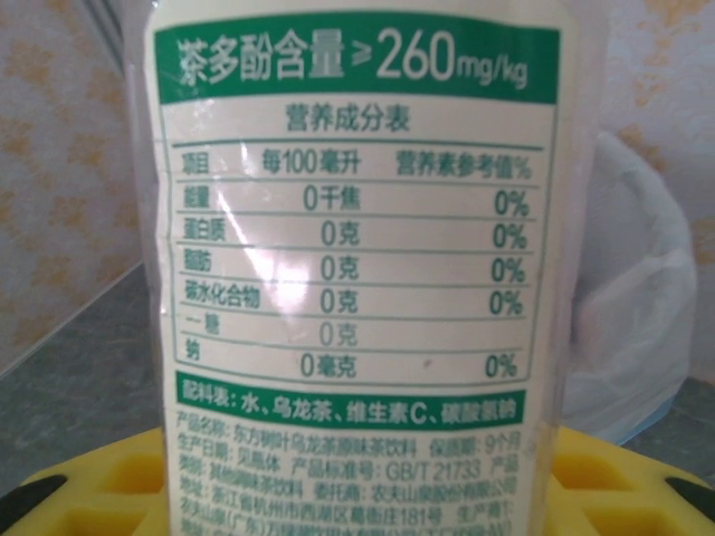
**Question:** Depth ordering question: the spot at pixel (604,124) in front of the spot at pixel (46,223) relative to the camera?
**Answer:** yes

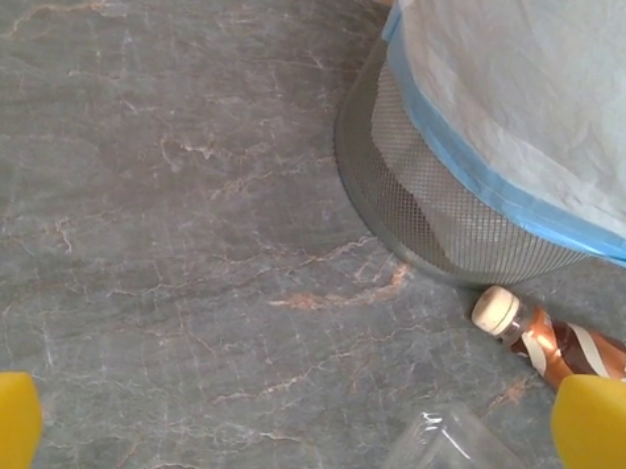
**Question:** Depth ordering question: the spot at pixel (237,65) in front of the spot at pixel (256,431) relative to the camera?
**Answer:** no

